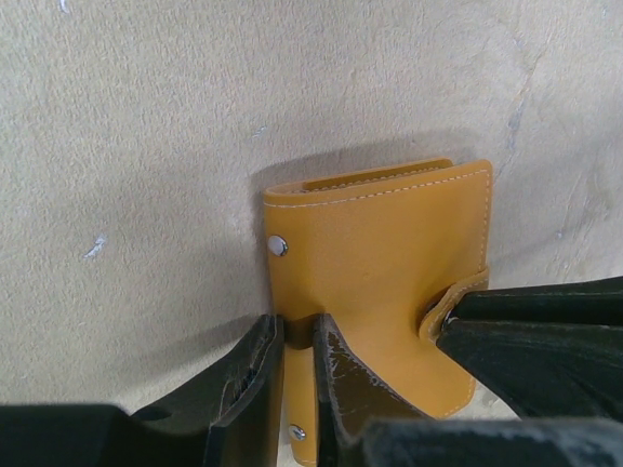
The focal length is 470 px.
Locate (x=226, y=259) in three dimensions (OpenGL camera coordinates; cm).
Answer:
(-2.6, -0.8, -14.2)

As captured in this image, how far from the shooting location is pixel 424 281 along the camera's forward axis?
158mm

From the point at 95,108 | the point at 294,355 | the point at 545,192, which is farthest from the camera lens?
the point at 545,192

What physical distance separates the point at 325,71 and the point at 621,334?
0.11 metres

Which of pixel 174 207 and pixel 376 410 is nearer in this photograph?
pixel 376 410

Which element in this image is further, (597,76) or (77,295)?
(597,76)

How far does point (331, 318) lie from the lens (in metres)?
0.14

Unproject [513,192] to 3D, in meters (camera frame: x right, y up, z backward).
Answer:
(0.082, 0.016, -0.187)

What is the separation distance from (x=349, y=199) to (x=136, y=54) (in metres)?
0.07

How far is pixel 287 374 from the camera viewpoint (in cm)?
15.6

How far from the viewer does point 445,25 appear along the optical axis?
15.0cm

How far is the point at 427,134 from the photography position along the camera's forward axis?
0.16 meters

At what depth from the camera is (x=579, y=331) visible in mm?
122

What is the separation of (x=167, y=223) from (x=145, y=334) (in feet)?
0.11

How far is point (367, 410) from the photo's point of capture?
7.4 centimetres

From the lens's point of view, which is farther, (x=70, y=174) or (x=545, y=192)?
(x=545, y=192)

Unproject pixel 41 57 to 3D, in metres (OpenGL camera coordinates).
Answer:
(-0.062, 0.040, -0.108)

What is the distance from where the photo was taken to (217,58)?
0.407 ft

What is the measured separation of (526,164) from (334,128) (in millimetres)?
89

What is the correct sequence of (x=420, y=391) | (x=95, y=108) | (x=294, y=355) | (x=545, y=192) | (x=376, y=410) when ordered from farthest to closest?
(x=545, y=192) → (x=420, y=391) → (x=294, y=355) → (x=95, y=108) → (x=376, y=410)

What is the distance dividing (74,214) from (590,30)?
7.61 inches

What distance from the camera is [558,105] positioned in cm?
18.3

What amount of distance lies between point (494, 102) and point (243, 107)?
95 mm
